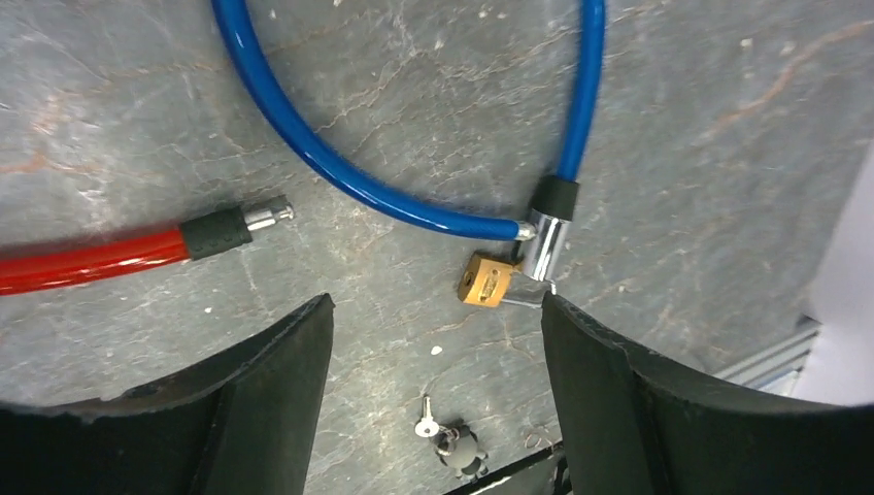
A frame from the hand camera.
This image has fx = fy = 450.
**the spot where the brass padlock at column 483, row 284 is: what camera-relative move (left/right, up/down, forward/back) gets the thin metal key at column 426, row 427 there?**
4 cm right, 10 cm up, 4 cm back

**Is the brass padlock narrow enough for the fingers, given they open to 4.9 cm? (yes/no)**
yes

